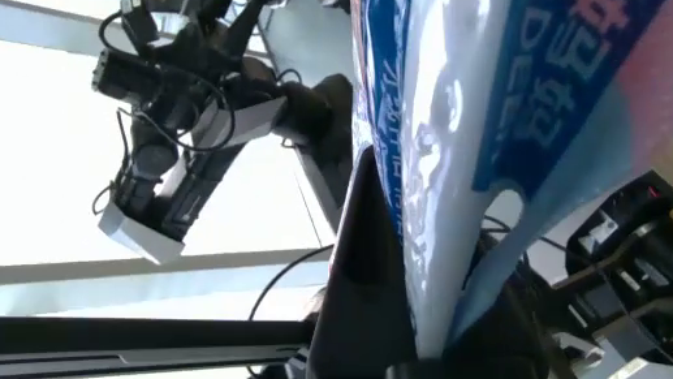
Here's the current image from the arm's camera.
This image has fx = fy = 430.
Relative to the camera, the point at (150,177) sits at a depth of 59.9 centimeters.
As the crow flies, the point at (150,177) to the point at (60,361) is 34.3 centimeters.
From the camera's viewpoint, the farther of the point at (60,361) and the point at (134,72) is the point at (134,72).
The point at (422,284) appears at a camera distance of 6.6 centimeters.
